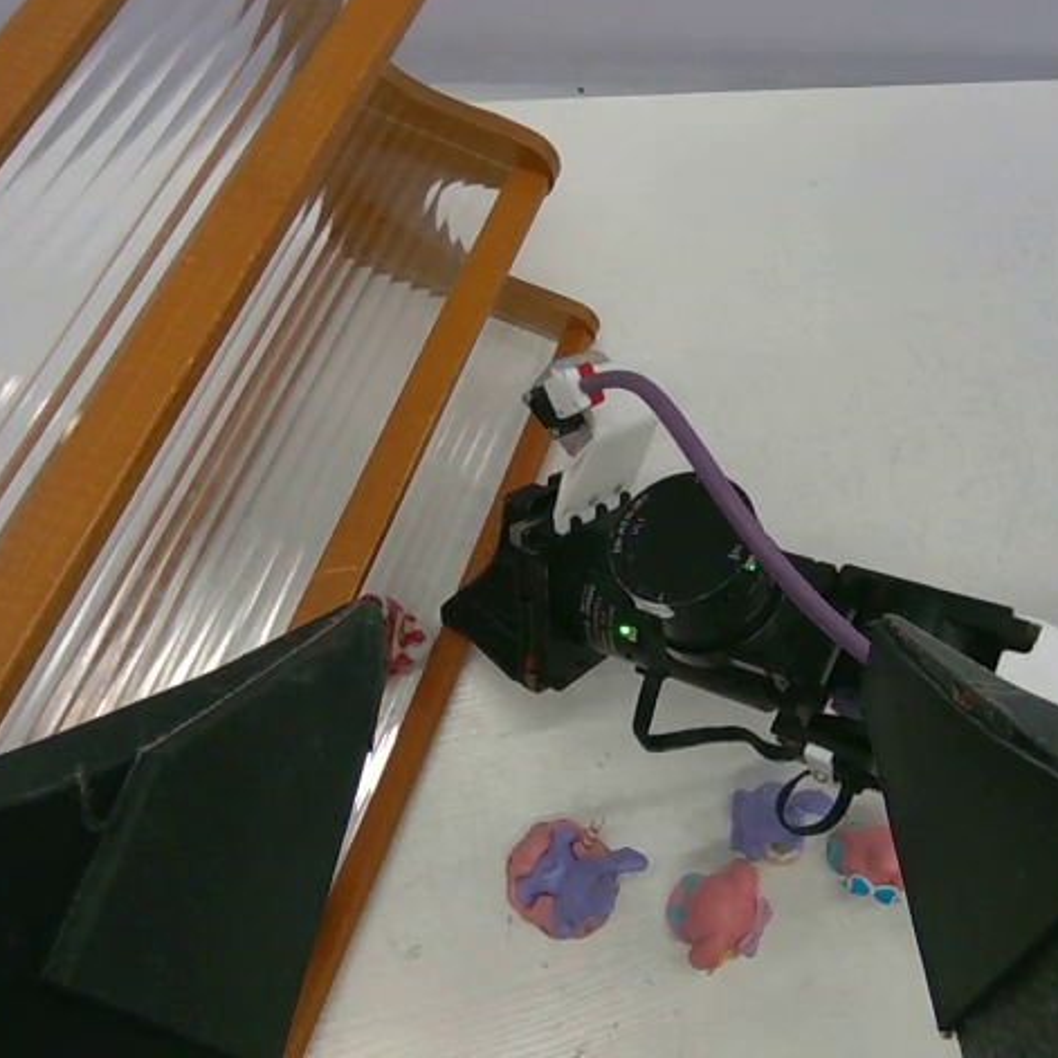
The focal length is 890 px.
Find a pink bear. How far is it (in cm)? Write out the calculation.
Position in the image: (717, 913)
Endpoints: (674, 932), (765, 900)
Size in the image = sqrt((765 - 674)^2 + (932 - 900)^2) = 96 px
Real size ≈ 5.2 cm
Depth = focal length * real size / size in the image = 890 * 5.2 / 96 = 48.2 cm
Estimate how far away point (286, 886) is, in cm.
11.2
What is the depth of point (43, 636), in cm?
24.4
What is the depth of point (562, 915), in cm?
46.0
